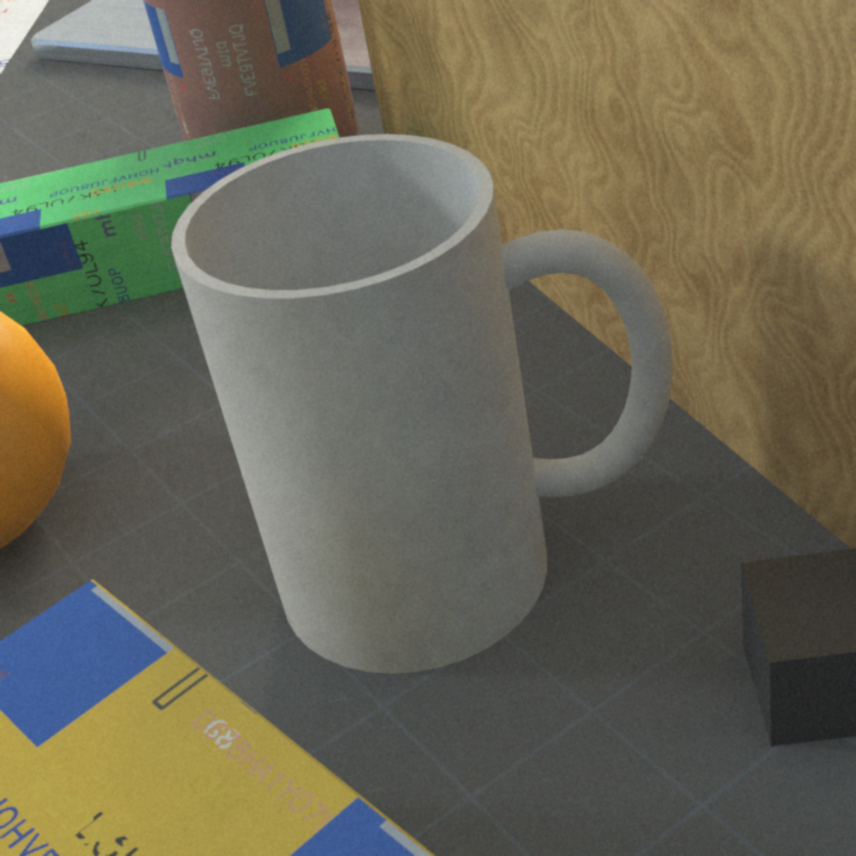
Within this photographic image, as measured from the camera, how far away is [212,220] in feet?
1.053

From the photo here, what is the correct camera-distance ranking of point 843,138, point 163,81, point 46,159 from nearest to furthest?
1. point 843,138
2. point 46,159
3. point 163,81

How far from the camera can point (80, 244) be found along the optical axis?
0.495 metres

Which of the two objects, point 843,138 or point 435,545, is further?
point 435,545

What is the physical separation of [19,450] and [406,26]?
0.712 ft

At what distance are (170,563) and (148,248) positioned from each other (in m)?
0.155

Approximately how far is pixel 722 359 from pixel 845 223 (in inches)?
3.13

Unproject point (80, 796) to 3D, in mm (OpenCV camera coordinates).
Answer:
(-60, 63, 236)

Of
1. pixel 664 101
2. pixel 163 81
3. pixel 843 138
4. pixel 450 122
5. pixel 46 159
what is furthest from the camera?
pixel 163 81

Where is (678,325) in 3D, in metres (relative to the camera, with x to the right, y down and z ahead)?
(0.071, -0.029, 0.390)

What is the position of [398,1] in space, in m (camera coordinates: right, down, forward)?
(-0.011, -0.152, 0.488)

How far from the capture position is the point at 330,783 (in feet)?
0.753

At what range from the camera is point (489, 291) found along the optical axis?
0.979ft

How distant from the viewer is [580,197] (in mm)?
416

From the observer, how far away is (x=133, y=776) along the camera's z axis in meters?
0.237

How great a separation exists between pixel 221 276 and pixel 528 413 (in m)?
0.126

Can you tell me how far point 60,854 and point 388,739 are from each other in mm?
112

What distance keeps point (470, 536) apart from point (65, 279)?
243 millimetres

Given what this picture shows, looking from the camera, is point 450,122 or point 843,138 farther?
point 450,122

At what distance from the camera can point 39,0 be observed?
0.816 metres

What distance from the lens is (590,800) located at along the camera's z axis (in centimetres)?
30.3

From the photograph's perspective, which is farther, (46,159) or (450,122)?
(46,159)

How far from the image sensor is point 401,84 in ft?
1.702
